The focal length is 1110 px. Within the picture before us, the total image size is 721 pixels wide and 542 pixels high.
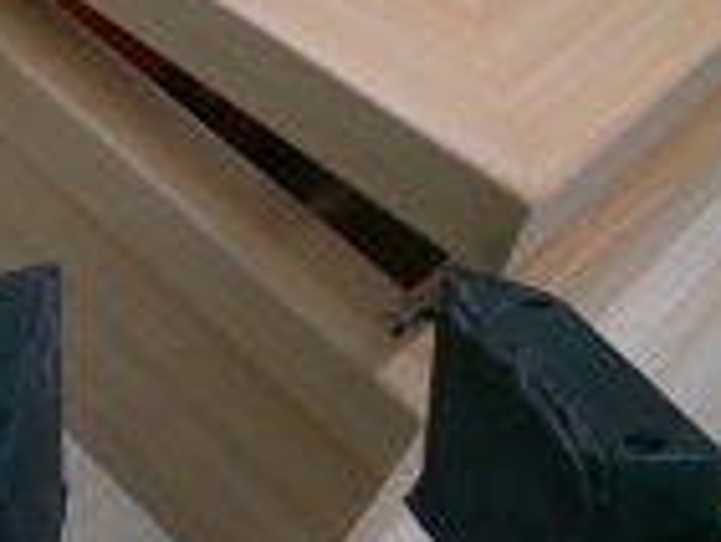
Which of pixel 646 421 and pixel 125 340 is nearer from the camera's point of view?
pixel 646 421

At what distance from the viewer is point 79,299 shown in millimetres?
162

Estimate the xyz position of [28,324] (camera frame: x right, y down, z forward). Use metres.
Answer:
(-0.028, 0.004, 0.089)

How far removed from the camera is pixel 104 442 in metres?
0.18

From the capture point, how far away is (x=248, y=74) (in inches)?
3.78

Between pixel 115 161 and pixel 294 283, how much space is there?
0.03 metres

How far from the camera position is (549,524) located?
81 millimetres

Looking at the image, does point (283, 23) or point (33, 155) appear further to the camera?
point (33, 155)

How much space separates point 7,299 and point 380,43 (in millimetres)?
38

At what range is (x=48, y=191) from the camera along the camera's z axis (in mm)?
152

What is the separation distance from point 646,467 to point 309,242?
0.07 m

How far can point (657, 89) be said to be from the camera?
105mm

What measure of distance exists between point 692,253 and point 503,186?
0.17 metres

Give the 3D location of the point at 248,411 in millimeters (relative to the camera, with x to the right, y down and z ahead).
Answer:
(-15, 19, 148)

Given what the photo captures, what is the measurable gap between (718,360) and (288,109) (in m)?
0.17

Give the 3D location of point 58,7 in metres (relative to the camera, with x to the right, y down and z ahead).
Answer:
(-0.041, -0.036, 0.148)

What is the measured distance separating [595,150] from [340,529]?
71mm

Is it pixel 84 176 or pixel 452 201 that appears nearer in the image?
pixel 452 201

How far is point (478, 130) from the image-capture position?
0.10m

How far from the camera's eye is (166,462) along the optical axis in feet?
0.56

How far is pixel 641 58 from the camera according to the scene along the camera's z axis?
0.336 ft
